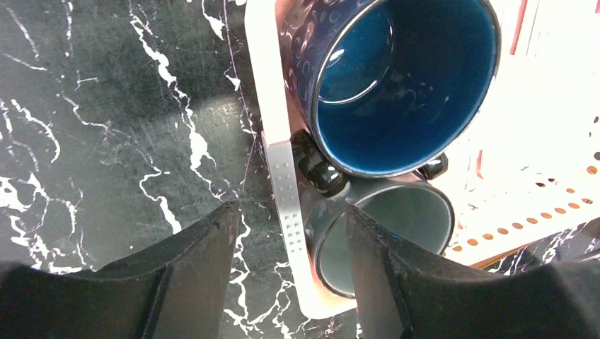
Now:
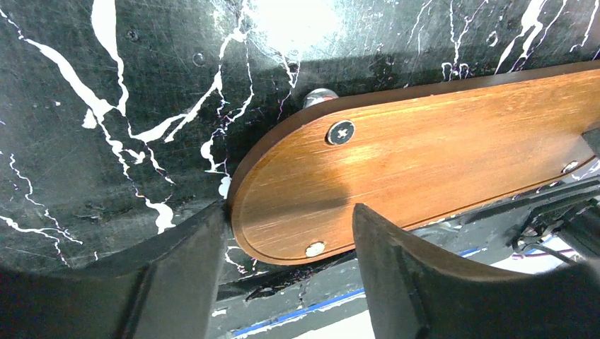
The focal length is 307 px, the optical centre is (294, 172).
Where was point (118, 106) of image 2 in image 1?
[244, 317]
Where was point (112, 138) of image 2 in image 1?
[242, 325]
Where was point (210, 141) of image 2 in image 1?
[276, 317]
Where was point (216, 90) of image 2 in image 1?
[276, 304]
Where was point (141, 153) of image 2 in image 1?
[252, 326]
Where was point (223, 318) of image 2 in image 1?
out of view
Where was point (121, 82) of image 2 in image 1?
[245, 311]
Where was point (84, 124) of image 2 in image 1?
[234, 323]
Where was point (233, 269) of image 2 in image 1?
out of view
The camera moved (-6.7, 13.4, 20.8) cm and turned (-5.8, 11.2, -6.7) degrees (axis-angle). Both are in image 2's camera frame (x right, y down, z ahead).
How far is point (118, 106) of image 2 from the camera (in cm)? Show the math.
Same point in image 1: (244, 317)
Lens distortion: small
Without the rotation = (244, 317) rotated by (5.8, -11.2, 6.7) degrees = (168, 277)
Disparity in y = 277 − 106 = 171 px
Pixels from centre = 277 − 172 = 105 px
Depth = (focal length × move down − pixels from centre × move ahead) / disparity = (307 × 13.4 − 105 × 20.8) / 171 = (4113.8 − 2184) / 171 = 1929.8 / 171 = 11.3 cm
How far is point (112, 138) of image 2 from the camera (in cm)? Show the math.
Same point in image 1: (242, 325)
Lens distortion: small
Without the rotation = (242, 325) rotated by (5.8, -11.2, 6.7) degrees = (165, 285)
Disparity in y = 285 − 138 = 147 px
Pixels from centre = 285 − 172 = 113 px
Depth = (focal length × move down − pixels from centre × move ahead) / disparity = (307 × 13.4 − 113 × 20.8) / 147 = (4113.8 − 2350.4) / 147 = 1763.4 / 147 = 12.0 cm
